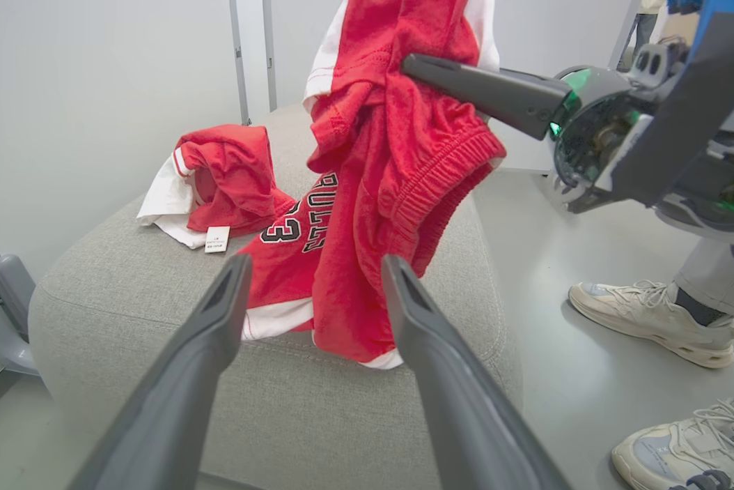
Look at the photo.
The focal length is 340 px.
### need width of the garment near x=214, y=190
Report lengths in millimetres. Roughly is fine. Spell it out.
One hundred ten millimetres

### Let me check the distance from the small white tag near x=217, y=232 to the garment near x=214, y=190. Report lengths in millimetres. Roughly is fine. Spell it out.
Fifty millimetres

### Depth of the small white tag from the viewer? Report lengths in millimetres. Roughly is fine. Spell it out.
Three hundred seventy-nine millimetres

